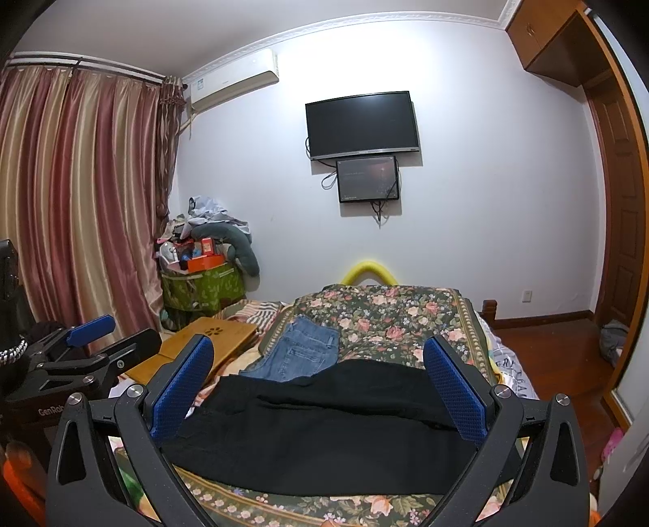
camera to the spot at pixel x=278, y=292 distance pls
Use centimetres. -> 201.7
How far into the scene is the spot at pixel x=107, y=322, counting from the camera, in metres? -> 0.182
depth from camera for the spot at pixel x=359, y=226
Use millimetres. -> 1698
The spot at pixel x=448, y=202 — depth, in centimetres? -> 147.0
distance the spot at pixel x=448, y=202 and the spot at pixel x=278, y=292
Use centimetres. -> 145.2
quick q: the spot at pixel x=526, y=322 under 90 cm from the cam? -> No
